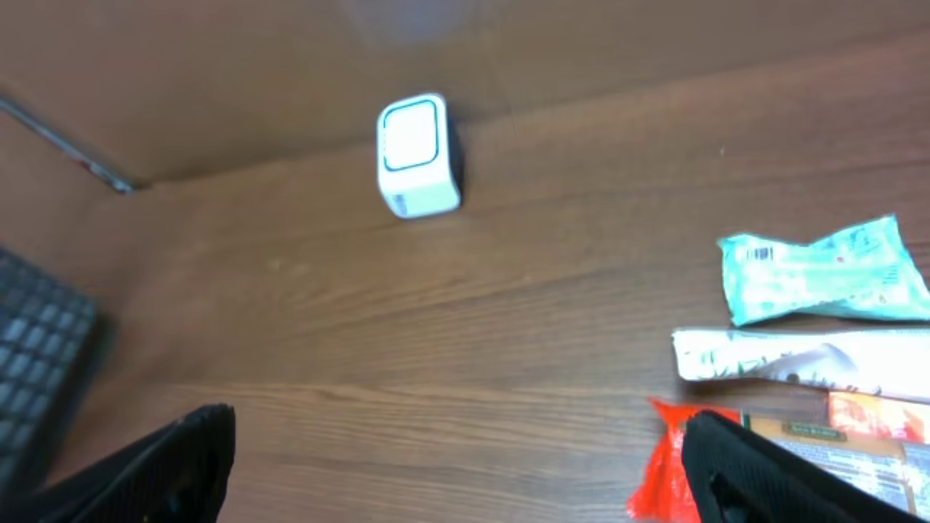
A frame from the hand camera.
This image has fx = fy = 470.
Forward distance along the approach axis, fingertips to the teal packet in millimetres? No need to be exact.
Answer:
I'd say 251 millimeters.
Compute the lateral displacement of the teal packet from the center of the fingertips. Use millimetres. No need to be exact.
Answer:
295 millimeters right, more or less.
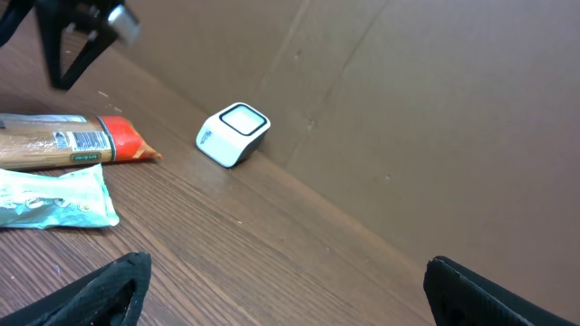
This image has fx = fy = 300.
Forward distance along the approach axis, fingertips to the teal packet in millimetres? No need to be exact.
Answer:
I'd say 147 millimeters.
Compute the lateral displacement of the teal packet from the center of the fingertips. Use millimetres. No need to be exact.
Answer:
216 millimeters left, more or less.
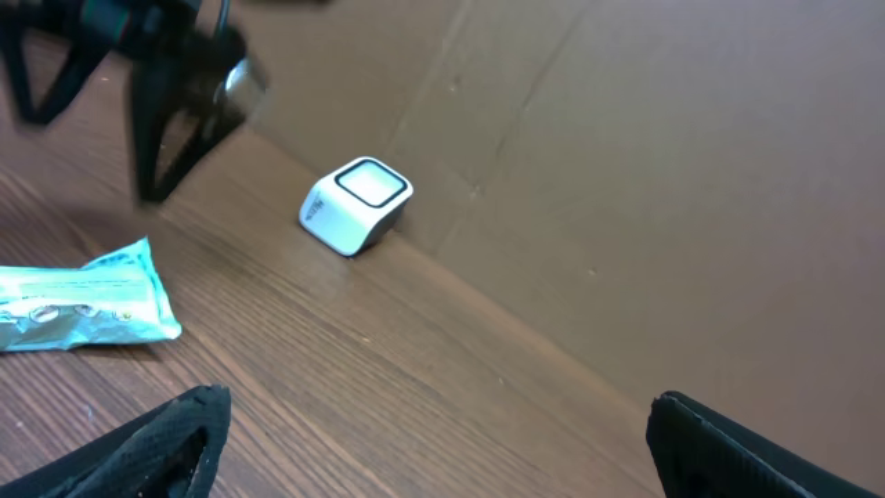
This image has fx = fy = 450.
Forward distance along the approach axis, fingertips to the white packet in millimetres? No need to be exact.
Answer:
I'd say 159 millimeters.
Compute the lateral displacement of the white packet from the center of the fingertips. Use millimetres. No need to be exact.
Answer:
208 millimeters left, more or less.
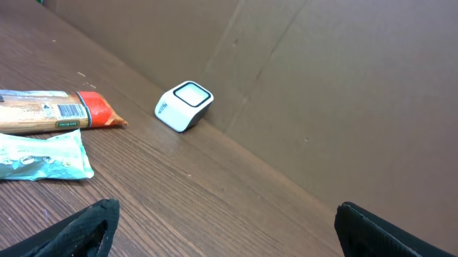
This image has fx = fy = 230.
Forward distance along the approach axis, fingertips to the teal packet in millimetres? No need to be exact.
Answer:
I'd say 147 millimeters.
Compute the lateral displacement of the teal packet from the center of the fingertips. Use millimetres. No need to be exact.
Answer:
216 millimeters left, more or less.
